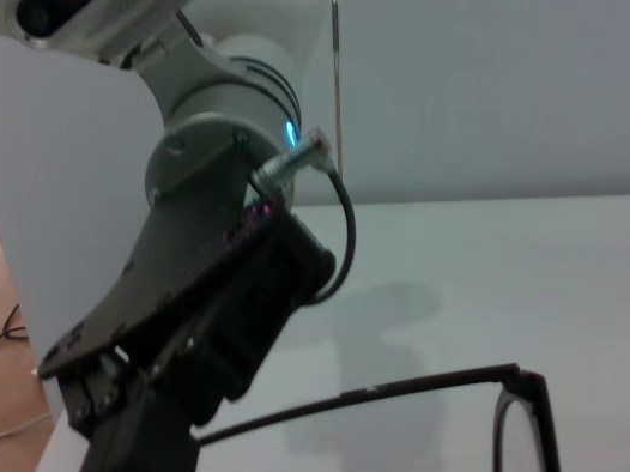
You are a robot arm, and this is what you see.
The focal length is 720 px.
Please compute the straight-line distance between pixel x=102, y=187 and pixel x=0, y=218. In cm, please. 12.5 cm.
I want to know how far pixel x=489, y=309 is from the camera. In cm, please. 60.8 cm.
which one is more distant pixel x=577, y=391 or pixel x=0, y=218 Pixel x=0, y=218.
Quick one: depth of pixel x=109, y=175? In cm, please. 75.5 cm.
Where along the depth axis is pixel x=32, y=394, counting from the camera? In cm, please. 152.9 cm.
How far are pixel x=32, y=394 and pixel x=109, y=175 from each other? In cm, please. 94.5 cm.
the camera and pixel x=589, y=17 more than 100 cm apart? True or false? False.
